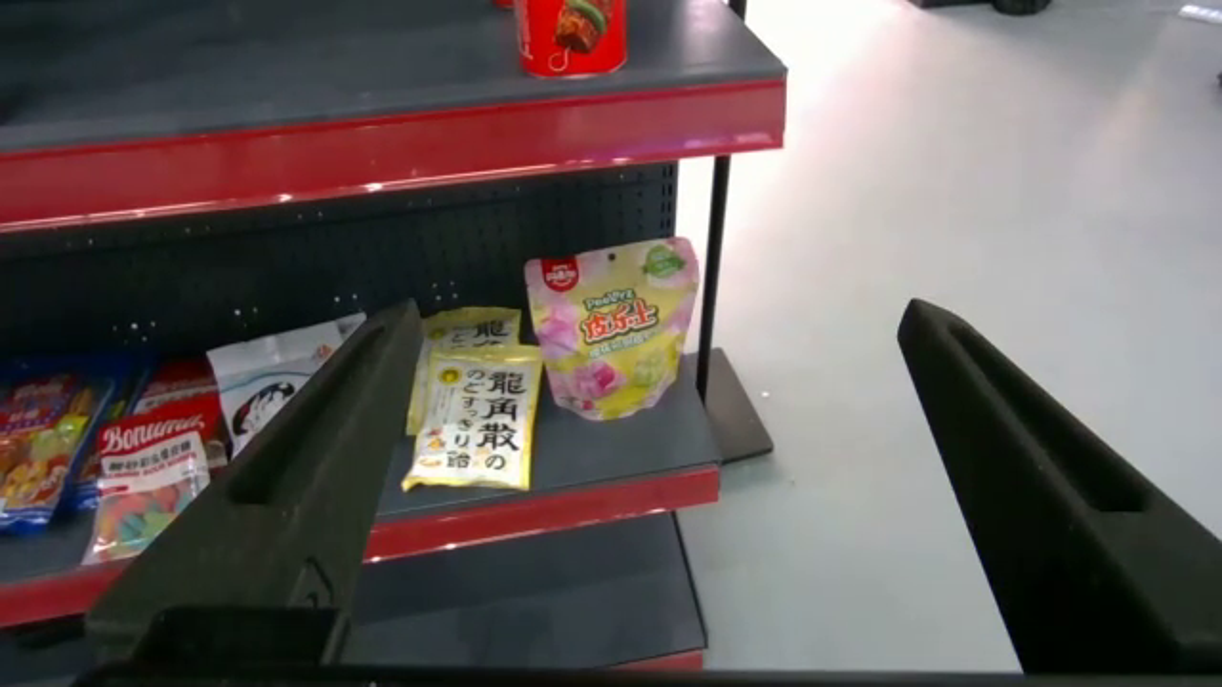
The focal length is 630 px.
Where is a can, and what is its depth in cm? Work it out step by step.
Position in the image: (569, 29)
Edge pixels: (520, 38), (625, 38)
Apparent span = 625 - 520 = 105 px
Physical span ≈ 5.9 cm
Depth = focal length · physical span / apparent span = 630 · 5.9 / 105 = 35.4 cm
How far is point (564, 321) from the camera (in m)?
0.625
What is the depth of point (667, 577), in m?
0.999
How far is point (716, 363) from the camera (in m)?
1.405
